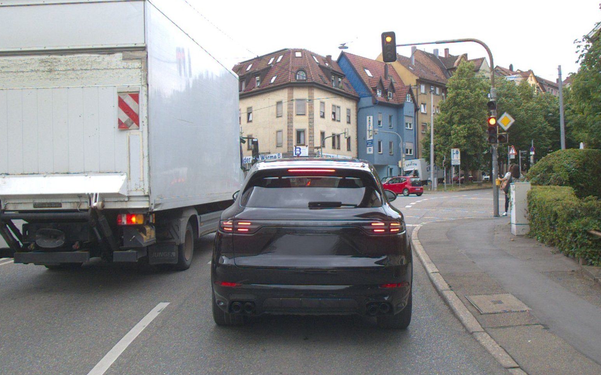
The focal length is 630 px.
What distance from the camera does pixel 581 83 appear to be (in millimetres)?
17028

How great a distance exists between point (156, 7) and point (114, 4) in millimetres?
600

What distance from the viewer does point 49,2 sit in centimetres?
731

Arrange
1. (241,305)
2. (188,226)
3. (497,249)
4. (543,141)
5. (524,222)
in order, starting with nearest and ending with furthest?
(241,305), (188,226), (497,249), (524,222), (543,141)

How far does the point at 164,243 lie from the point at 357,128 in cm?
7087

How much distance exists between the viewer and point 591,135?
1671 centimetres

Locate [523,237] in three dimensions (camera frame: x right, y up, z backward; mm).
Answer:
(4458, -940, -12497)

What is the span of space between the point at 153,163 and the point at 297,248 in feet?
8.71

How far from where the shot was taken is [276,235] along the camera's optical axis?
560 centimetres

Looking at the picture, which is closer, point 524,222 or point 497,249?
point 497,249

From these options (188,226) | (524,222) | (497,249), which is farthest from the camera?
(524,222)

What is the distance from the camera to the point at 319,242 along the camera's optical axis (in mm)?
5531

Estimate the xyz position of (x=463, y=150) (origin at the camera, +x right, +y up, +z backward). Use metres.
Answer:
(17.28, 3.73, -66.12)

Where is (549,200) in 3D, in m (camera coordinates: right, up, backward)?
(4.13, -0.20, -10.37)

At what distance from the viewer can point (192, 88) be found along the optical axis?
9.31 meters

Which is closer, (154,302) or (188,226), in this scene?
(154,302)

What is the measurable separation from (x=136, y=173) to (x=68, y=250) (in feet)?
4.83

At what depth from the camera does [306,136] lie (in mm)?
69036

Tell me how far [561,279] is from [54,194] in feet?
20.7

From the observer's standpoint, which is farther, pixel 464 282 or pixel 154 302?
pixel 464 282

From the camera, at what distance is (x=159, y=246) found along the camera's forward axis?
892 cm

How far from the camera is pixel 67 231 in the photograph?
24.6 feet

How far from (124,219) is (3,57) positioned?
7.51ft
